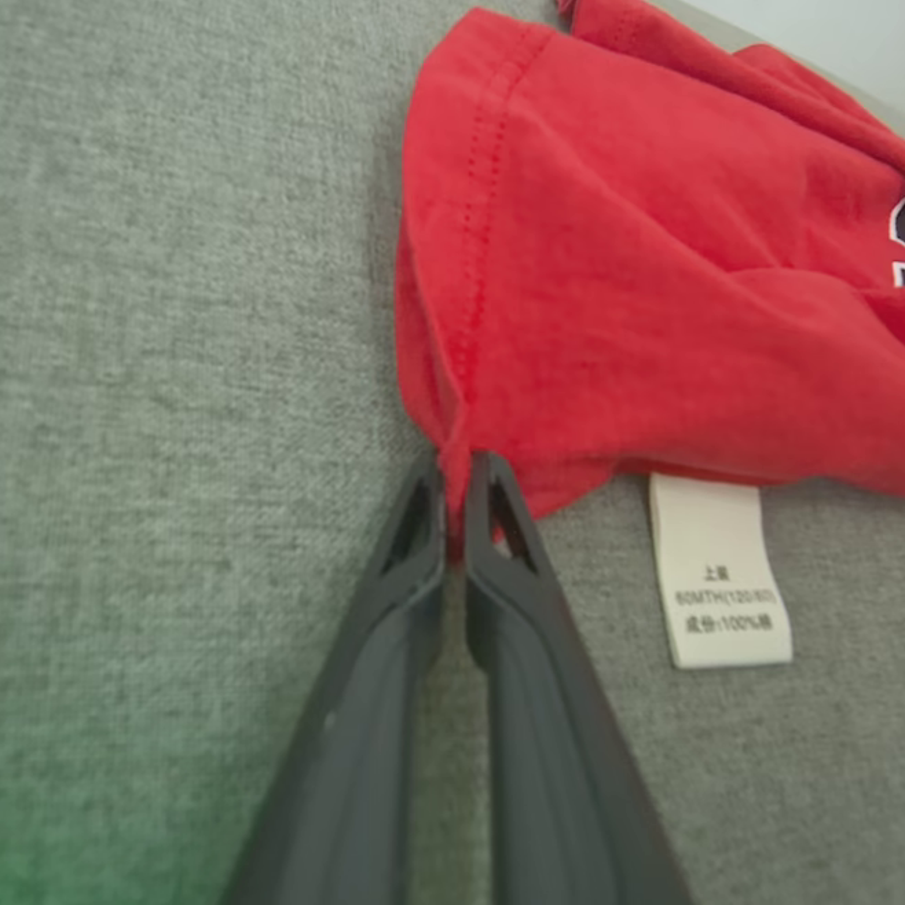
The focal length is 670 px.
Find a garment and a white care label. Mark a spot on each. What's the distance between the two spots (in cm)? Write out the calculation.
Garment: pixel (724, 297), depth ≈ 11.7 cm
White care label: pixel (717, 582), depth ≈ 11.2 cm
Gap across the image ≈ 4.9 cm
Depth gap = 11.7 − 11.2 = 0.5 cm
Straight-line distance = √(gap across the image² + depth gap²) = √(4.9² + 0.5²) = 4.9 cm
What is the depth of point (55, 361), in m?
0.09
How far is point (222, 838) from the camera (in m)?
0.07
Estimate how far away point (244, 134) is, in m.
0.12
